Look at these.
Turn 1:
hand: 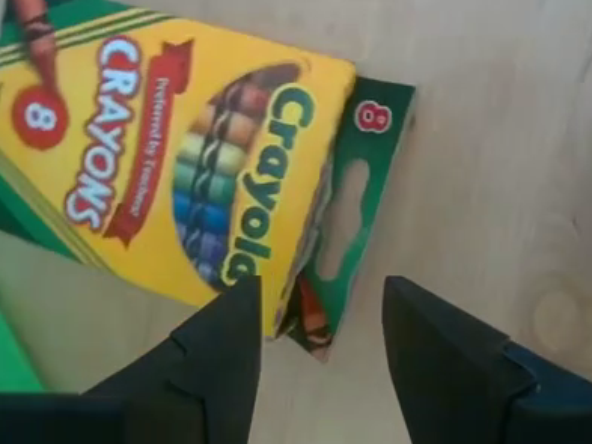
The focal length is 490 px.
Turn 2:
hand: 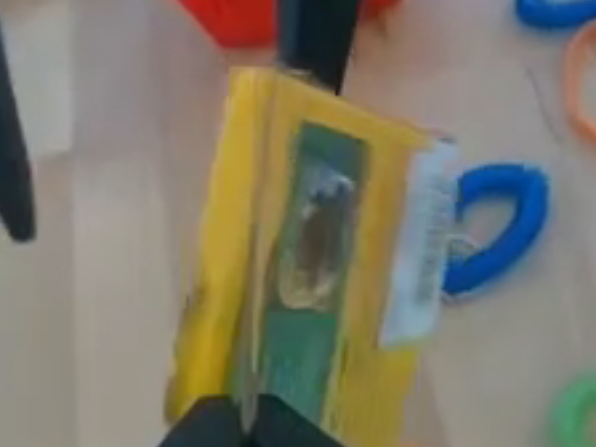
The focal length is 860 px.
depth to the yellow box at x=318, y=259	0.134m
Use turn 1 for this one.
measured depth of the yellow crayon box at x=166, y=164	0.124m
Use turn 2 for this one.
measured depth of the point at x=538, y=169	0.347m
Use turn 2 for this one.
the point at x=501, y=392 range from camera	0.313m
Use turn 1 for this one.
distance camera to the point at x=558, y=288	0.122m
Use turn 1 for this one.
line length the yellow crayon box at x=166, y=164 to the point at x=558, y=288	0.103m
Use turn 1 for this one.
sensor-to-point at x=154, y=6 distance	0.132m
